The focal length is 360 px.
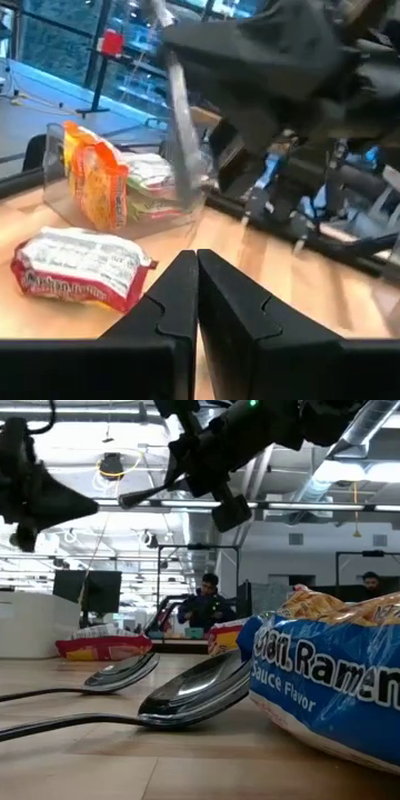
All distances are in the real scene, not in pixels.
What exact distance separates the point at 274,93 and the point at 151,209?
34.1 centimetres

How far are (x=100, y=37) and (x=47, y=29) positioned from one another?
2.408 feet

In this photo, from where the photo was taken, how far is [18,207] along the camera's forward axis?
462 mm

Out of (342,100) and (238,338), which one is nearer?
(238,338)

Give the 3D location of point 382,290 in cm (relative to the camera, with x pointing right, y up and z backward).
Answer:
(28.2, -14.1, -58.1)

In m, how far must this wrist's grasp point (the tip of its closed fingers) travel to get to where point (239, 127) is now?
0.111

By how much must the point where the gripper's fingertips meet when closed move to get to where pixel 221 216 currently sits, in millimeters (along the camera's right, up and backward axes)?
(39, -10, -574)

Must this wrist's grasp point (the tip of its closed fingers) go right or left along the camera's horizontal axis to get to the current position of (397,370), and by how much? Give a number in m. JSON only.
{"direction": "right", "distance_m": 0.019}

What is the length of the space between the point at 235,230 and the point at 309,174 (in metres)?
0.159

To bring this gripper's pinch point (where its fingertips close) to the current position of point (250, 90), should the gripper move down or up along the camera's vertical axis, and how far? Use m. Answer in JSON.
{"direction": "up", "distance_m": 0.075}

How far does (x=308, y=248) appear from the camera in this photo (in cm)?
68.4

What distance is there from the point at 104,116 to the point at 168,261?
13.209ft

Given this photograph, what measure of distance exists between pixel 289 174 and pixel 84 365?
63.9 centimetres

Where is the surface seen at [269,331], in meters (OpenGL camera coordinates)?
(0.011, -0.022, -0.061)

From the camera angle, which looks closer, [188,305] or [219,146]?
[188,305]

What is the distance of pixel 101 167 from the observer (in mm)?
424

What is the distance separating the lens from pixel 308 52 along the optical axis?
175mm

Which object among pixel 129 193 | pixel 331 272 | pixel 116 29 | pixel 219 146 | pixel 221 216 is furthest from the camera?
pixel 116 29

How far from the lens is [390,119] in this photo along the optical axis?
0.216 meters

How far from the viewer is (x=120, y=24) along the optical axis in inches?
166.45

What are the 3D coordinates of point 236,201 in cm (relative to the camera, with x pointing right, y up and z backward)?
(7.0, -0.4, -73.1)

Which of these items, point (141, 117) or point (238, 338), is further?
point (141, 117)

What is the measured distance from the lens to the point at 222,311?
7.6 centimetres

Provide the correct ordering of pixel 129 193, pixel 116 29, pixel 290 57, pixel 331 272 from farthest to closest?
pixel 116 29 → pixel 331 272 → pixel 129 193 → pixel 290 57

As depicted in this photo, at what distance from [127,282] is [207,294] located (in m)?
0.243

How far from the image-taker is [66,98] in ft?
14.228

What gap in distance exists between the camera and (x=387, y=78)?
0.203 m
